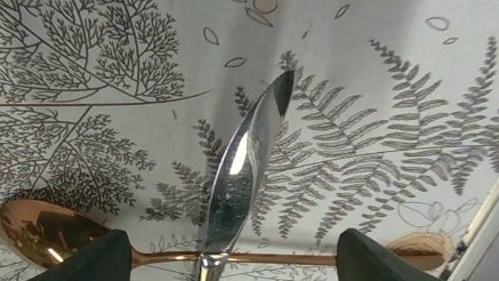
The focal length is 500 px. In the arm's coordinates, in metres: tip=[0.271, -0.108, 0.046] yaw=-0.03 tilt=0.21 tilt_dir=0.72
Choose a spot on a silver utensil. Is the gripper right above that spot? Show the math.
Silver utensil: pixel (246, 158)
Going straight down, the gripper lands at: (215, 147)
Gap right in the image ≈ 0.011 m
Gap up in the image ≈ -0.005 m
Image right, in the arm's axes = (cos(yaw), sin(yaw)) = (cos(-0.03), sin(-0.03)) = (1.000, -0.030)
Image up, in the arm's axes = (-sin(yaw), cos(yaw)) = (0.030, 1.000)
Move = gap right × image right + gap up × image up = 0.011 × (1.000, -0.030) + (-0.005) × (0.030, 1.000) = (0.011, -0.005) m
Goal = tip + move = (0.271, -0.108) + (0.011, -0.005) = (0.282, -0.113) m
Length of the move = √(0.011² + (-0.005)²) = 0.012 m
Lined up (within 0.02 m)? 0.012 < 0.02, so yes
